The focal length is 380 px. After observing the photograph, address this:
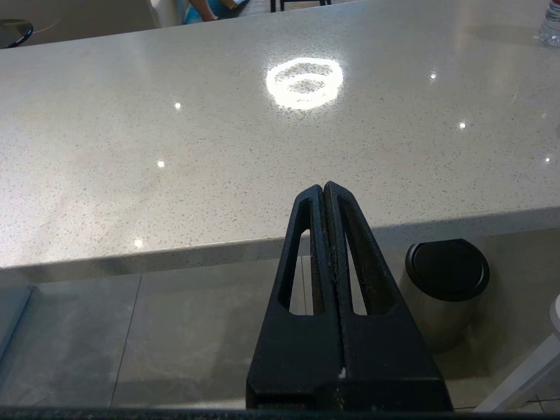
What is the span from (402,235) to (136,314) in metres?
1.10

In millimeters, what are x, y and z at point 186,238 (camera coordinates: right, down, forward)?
(-100, 31, 401)

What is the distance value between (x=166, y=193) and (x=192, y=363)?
83.6 cm

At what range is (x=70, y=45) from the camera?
78.1cm

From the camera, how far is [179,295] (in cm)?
128.0

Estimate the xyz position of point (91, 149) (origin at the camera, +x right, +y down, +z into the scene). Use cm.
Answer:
(-26.4, -8.4, 53.1)

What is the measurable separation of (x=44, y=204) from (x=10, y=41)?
1.44 meters

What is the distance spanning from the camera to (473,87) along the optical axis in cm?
51.8

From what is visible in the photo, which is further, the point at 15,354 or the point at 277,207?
the point at 15,354

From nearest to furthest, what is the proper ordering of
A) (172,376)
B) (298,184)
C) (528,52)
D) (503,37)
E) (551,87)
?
1. (298,184)
2. (551,87)
3. (528,52)
4. (503,37)
5. (172,376)

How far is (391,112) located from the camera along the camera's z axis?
50.3 cm

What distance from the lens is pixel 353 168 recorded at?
1.444 feet

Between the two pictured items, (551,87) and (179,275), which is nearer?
(551,87)

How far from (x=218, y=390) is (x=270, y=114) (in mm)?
856

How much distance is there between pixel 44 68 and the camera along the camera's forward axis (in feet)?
2.38

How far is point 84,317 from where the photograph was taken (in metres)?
1.27

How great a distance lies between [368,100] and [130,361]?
3.463 ft

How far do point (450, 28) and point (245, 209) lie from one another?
1.692 feet

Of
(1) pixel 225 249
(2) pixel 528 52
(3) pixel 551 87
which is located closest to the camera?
(1) pixel 225 249

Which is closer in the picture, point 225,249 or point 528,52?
point 225,249

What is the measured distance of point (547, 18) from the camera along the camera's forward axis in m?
0.55

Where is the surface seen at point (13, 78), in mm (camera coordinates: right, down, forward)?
(-501, -247, 714)

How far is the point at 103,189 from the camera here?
47.1 centimetres
